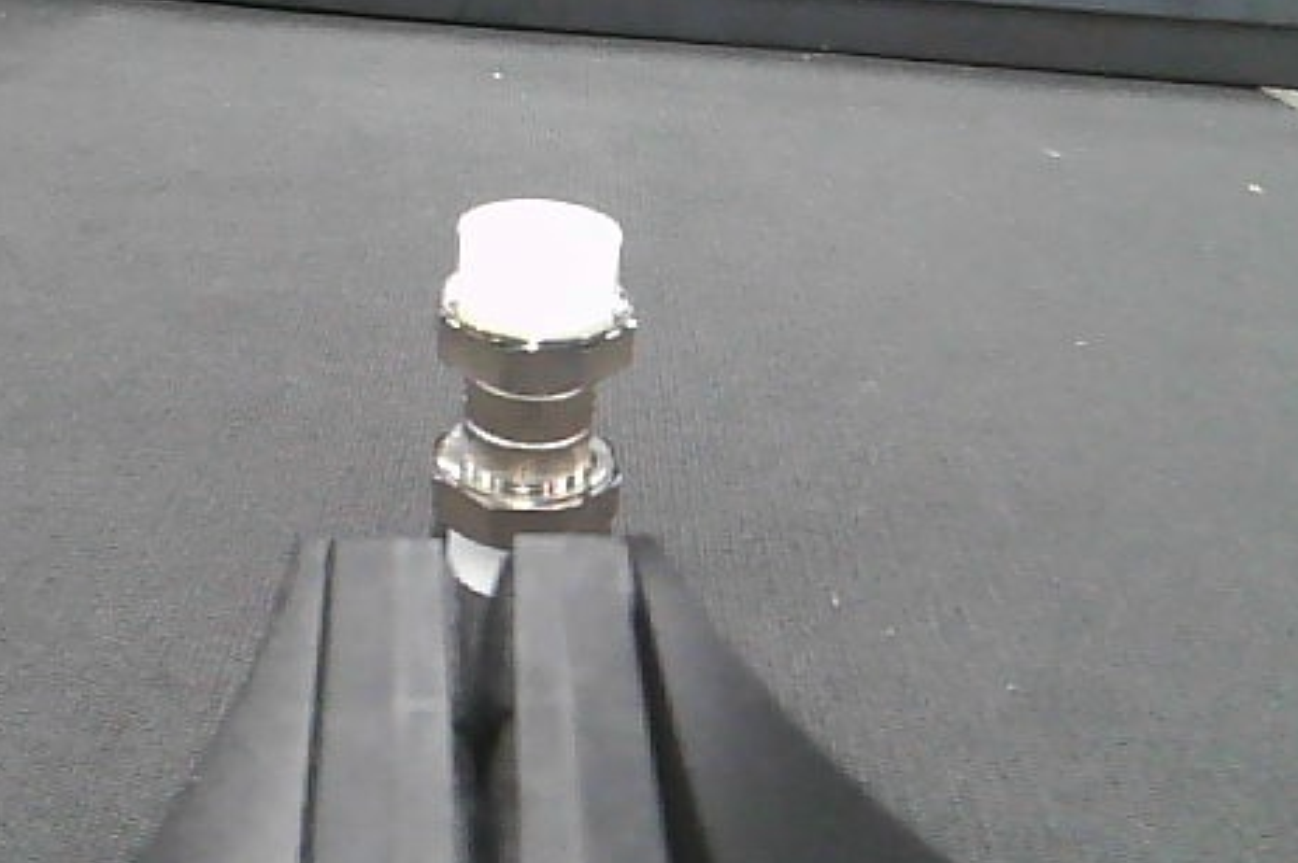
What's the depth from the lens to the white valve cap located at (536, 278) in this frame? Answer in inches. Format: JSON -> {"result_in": 12.6}
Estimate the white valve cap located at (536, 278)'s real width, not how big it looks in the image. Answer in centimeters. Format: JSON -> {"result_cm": 3.9}
